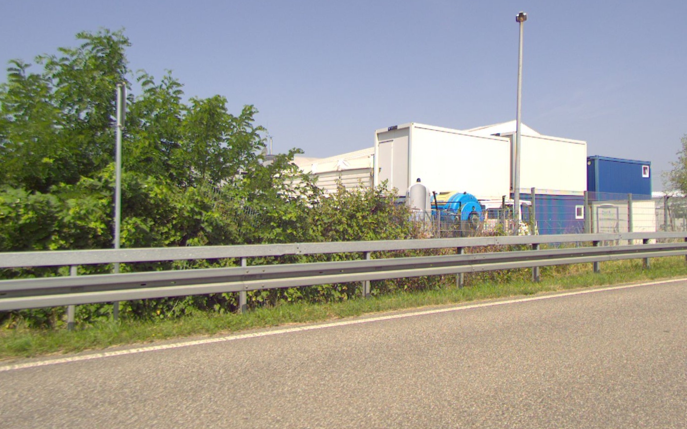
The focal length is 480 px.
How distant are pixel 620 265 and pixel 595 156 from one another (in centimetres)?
1798

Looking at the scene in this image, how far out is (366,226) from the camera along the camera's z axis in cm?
930

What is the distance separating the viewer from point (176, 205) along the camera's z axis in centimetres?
738

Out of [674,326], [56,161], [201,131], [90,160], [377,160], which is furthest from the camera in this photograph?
[377,160]

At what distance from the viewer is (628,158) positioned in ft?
94.5

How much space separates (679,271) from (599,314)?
5785mm

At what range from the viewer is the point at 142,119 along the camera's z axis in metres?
8.86

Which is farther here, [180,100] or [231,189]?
[180,100]

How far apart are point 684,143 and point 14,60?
69.7 feet

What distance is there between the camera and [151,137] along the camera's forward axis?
815cm

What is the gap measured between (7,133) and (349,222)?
5733 millimetres

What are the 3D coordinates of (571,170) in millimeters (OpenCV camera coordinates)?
(12023, -2232, 25386)

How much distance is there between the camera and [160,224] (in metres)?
7.57

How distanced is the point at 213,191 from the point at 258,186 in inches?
63.4

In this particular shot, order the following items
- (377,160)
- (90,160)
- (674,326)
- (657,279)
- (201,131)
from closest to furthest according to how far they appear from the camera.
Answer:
(674,326) → (90,160) → (201,131) → (657,279) → (377,160)

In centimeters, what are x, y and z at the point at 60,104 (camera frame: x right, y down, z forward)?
(-476, -178, 801)

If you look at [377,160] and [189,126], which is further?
[377,160]

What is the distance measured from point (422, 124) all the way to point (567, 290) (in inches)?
481

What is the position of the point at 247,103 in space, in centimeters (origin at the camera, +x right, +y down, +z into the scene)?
(-208, -232, 1032)

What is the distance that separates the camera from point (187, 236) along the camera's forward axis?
24.6ft

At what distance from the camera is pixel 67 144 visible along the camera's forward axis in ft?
25.0

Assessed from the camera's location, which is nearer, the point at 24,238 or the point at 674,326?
the point at 674,326

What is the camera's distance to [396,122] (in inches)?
772
